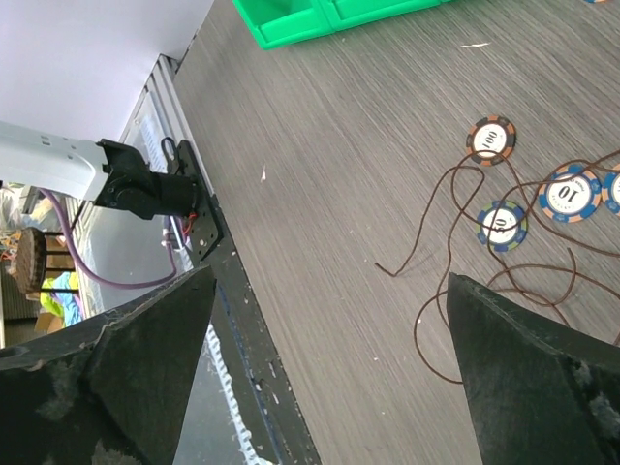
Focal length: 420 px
Prompt: Quick one: depth of the surface at column 266, row 318 (millimeters)? Tell me briefly.
Response: About 521 mm from the camera.

Prompt: Pick the farther one: the surface at column 361, row 184 or the surface at column 284, row 159. Tell me briefly.
Response: The surface at column 284, row 159 is more distant.

Prompt: Looking at this photo, what's the depth of the surface at column 26, row 87 (millimeters)? Tell me briefly.
Response: Its depth is about 743 mm.

Prompt: Report the depth value at the surface at column 364, row 395. Use millimeters. Tell me briefly.
Response: It's roughly 406 mm from the lens.

Prompt: Report the depth value at the surface at column 344, row 88. Use millimeters. Tell me briefly.
Response: The surface at column 344, row 88 sits about 448 mm away.

